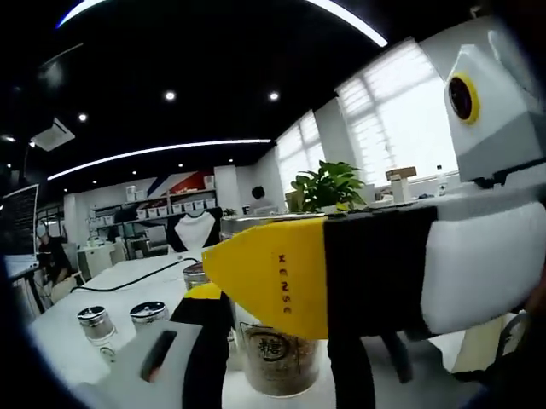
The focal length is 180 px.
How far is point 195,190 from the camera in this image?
477.9 centimetres

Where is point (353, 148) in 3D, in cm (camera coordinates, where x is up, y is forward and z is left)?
(81.5, 243.6, -113.0)

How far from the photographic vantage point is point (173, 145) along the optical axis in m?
3.149

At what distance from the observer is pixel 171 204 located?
14.550 feet

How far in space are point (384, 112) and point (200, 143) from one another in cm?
345.8

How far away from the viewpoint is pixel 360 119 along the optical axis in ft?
7.317

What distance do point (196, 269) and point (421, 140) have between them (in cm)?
236.6

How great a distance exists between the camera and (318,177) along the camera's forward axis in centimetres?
91.1

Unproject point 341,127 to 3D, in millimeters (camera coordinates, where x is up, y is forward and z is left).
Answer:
(1204, 2548, -1008)

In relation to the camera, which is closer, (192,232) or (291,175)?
(192,232)

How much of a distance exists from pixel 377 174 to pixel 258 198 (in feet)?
6.306

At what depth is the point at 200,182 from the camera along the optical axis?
4.980 m

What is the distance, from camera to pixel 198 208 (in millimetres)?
4699

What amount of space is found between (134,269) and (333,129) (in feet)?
10.031

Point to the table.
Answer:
(64, 324)

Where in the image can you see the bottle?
(275, 362)

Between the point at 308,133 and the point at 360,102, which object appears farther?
the point at 308,133

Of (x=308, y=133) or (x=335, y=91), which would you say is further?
(x=308, y=133)

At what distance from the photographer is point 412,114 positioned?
1513 mm
